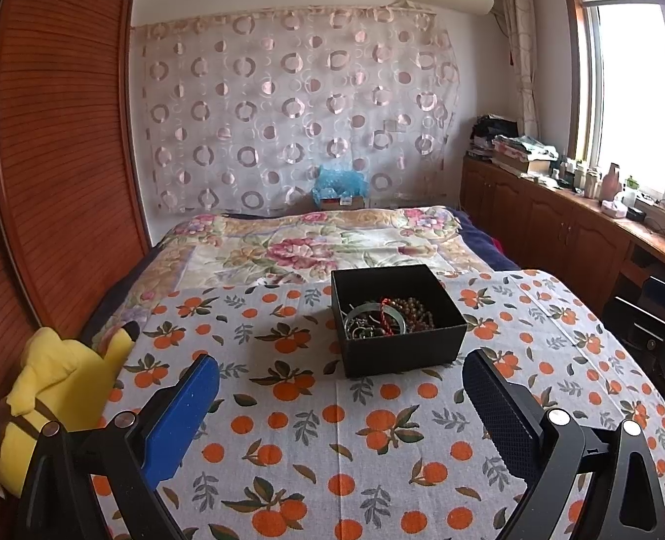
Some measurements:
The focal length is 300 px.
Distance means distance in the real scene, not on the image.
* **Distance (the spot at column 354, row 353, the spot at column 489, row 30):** 2.628 m
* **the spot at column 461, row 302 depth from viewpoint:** 0.409 m
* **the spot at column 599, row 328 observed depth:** 0.329 m
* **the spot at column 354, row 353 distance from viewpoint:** 0.282 m
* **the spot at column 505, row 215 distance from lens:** 1.718 m
